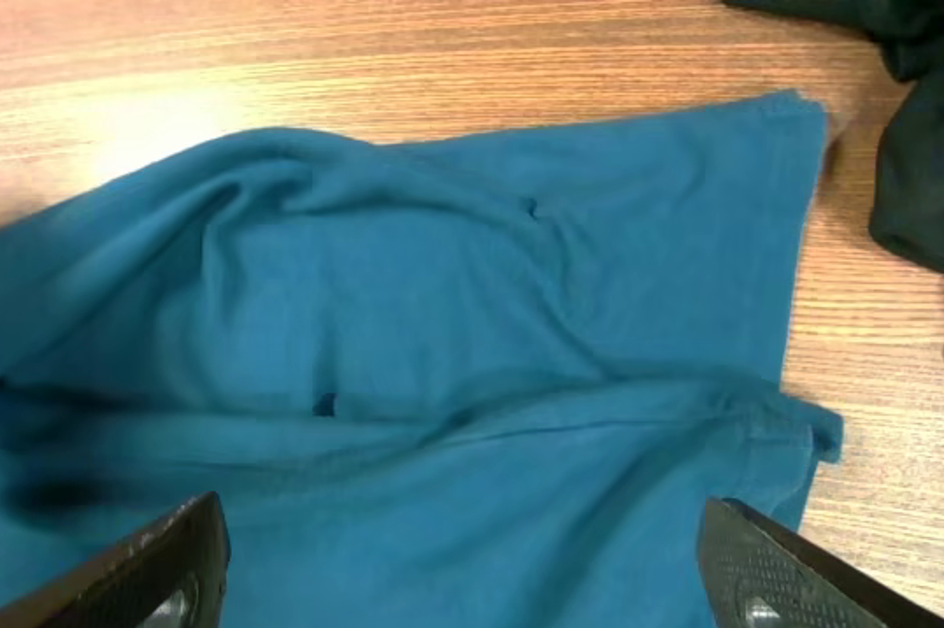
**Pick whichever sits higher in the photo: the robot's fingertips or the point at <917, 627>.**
The robot's fingertips.

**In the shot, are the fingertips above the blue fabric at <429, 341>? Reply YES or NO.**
NO.

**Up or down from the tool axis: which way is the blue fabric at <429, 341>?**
Down.

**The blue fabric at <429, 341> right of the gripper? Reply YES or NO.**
NO.

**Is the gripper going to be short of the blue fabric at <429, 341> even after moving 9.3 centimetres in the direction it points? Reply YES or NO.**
YES.

